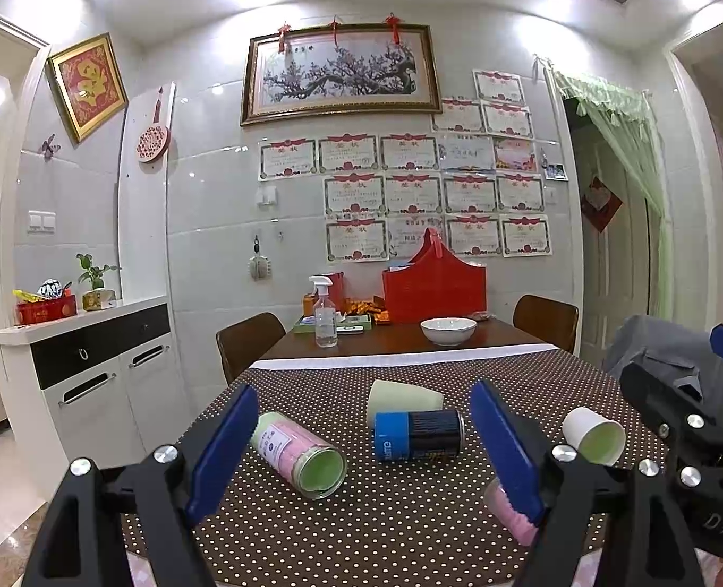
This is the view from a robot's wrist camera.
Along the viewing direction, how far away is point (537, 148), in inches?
It's about 55.5 in away.
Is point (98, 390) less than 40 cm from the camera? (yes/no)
no
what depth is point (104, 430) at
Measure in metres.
Around 0.870 m.
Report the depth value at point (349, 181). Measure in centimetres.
About 143.8 cm from the camera.
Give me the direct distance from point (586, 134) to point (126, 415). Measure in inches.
That's roughly 133.9 in.
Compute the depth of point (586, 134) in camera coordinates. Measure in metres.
Estimated at 1.920 m.
